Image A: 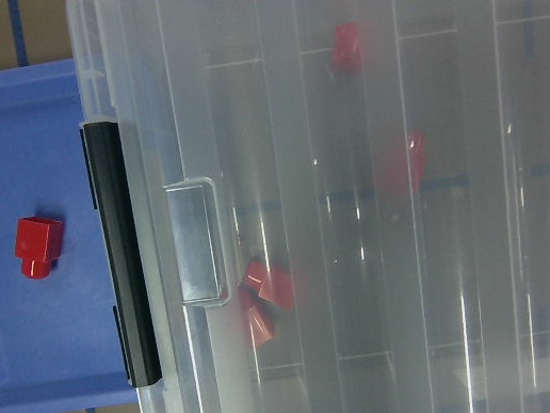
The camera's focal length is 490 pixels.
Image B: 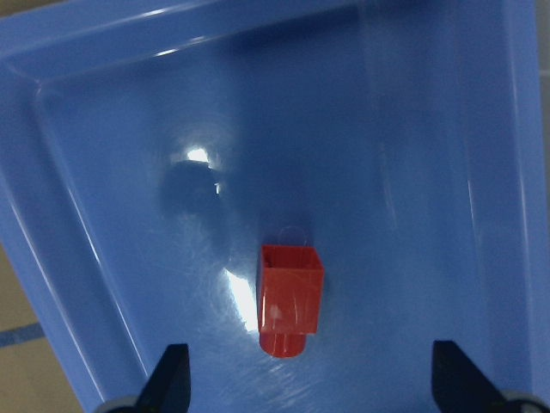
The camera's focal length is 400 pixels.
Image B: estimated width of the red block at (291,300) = 33 millimetres
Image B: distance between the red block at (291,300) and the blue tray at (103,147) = 125 millimetres
